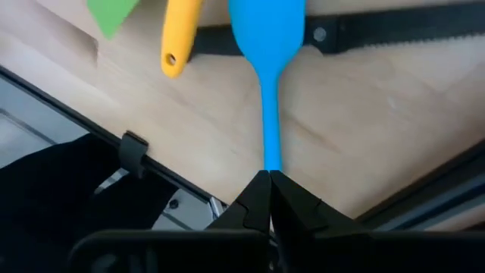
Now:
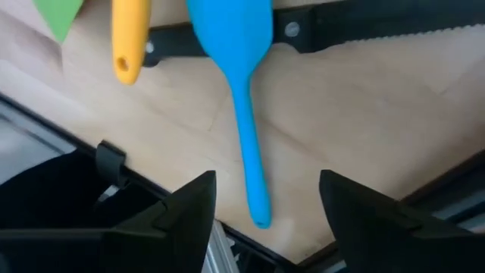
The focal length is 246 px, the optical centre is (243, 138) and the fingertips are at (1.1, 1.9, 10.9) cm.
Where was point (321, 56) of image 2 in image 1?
[341, 59]
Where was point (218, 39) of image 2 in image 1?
[254, 38]
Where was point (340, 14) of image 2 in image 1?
[362, 24]
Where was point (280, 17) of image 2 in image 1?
[310, 23]
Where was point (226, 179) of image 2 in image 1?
[244, 168]
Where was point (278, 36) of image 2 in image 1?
[307, 38]
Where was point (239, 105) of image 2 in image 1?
[267, 99]
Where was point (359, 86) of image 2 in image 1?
[372, 86]
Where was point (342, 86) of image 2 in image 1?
[357, 86]
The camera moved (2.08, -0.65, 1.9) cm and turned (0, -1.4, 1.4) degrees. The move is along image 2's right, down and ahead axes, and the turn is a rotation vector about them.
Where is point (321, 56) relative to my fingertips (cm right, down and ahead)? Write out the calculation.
Same point in image 1: (341, 59)
Lens distortion: small
With the camera's turn undone = (341, 59) rotated by (0, 1.4, -1.4) degrees = (346, 56)
Parallax in x = 346 - 321 = 25 px
Pixels from centre = 346 - 243 = 103 px
Depth = (focal length * move right - pixels from centre * move ahead) / parallax = (246 * 2.08 - 103 * 1.9) / 25 = (511.68 - 195.7) / 25 = 315.98 / 25 = 12.6 cm
Right of the camera = (x - centre x) * depth / focal length = (321 - 243) * 12.6 / 246 = 4.0 cm
Down from the camera = (y - centre y) * depth / focal length = (56 - 138) * 12.6 / 246 = -4.2 cm
Offset = (right, down, depth) - fingertips = (4.0, -4.2, 12.6) - (1.1, 1.9, 10.9) = (2.9, -6.1, 1.7) cm
Is that point where the fingertips would close? no
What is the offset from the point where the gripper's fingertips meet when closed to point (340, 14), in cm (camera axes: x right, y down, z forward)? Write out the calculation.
Same point in image 1: (362, 24)
Lens distortion: small
With the camera's turn undone = (362, 24) rotated by (0, 1.4, -1.4) degrees = (367, 20)
Parallax in x = 367 - 340 = 27 px
Pixels from centre = 367 - 243 = 124 px
Depth = (focal length * move right - pixels from centre * move ahead) / parallax = (246 * 2.08 - 124 * 1.9) / 27 = (511.68 - 235.6) / 27 = 276.08 / 27 = 10.2 cm
Right of the camera = (x - centre x) * depth / focal length = (340 - 243) * 10.2 / 246 = 4.0 cm
Down from the camera = (y - centre y) * depth / focal length = (14 - 138) * 10.2 / 246 = -5.1 cm
Offset = (right, down, depth) - fingertips = (4.0, -5.1, 10.2) - (1.1, 1.9, 10.9) = (2.9, -7.0, -0.7) cm
Is that point where the fingertips would close? no
